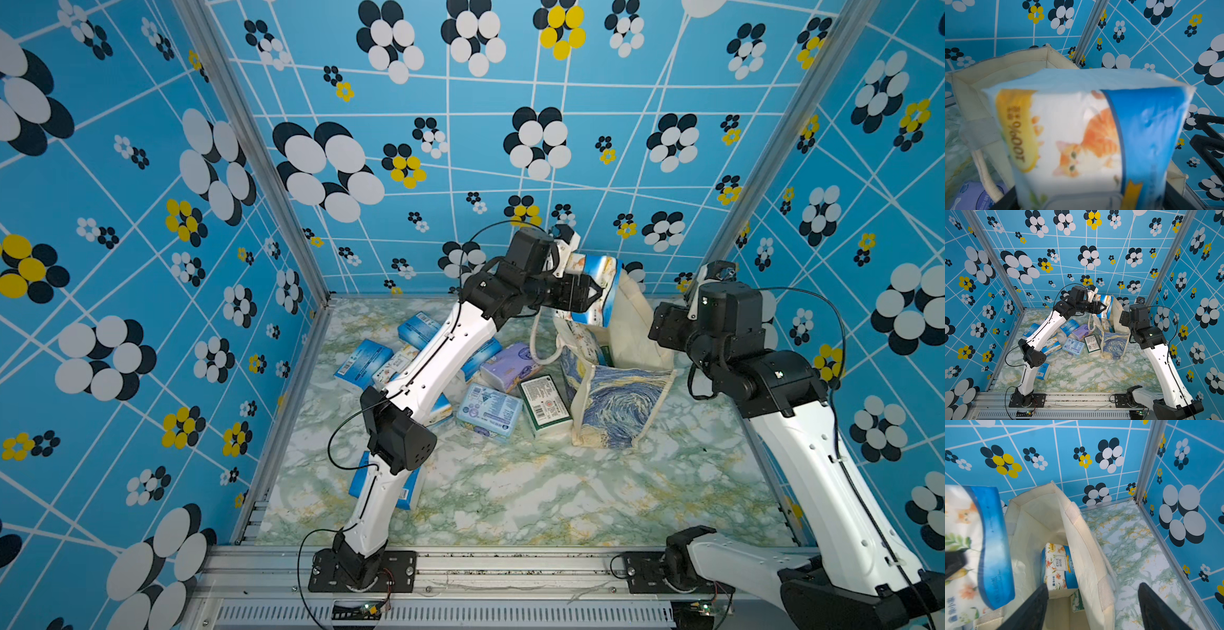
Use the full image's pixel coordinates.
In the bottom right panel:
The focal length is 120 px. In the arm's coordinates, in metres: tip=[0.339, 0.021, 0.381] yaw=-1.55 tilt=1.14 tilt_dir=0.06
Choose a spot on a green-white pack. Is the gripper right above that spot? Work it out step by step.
Green-white pack: pixel (1077, 600)
Going straight down, the gripper lands at: (1095, 606)
Error right in the image ≈ -0.056 m
Error up in the image ≈ 0.028 m
Image right, in the arm's axes = (cos(yaw), sin(yaw)) = (cos(-1.55), sin(-1.55)) = (0.021, -1.000)
Image up, in the arm's axes = (-sin(yaw), cos(yaw)) = (1.000, 0.021)
Move = error right * image right + error up * image up = -0.056 * (0.021, -1.000) + 0.028 * (1.000, 0.021) = (0.027, 0.057) m
Target = tip + move = (0.339, 0.021) + (0.027, 0.057) = (0.366, 0.078) m
Length of the move = sqrt(0.027^2 + 0.057^2) = 0.063 m
Lined up (within 0.02 m)? 0.063 >= 0.02, so no
